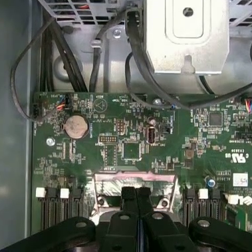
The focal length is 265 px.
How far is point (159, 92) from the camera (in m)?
0.184
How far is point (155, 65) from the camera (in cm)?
15.3
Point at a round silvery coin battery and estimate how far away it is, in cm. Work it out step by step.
Position in the image: (76, 126)
Edges: (68, 135), (84, 118)
Span in the image = sqrt((84 - 68)**2 + (135 - 118)**2) = 23 px
Physical span ~ 2.0 cm
Distance = focal length * physical span / span in the image = 265 * 2.0 / 23 = 23.0 cm
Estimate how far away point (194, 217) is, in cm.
22.7
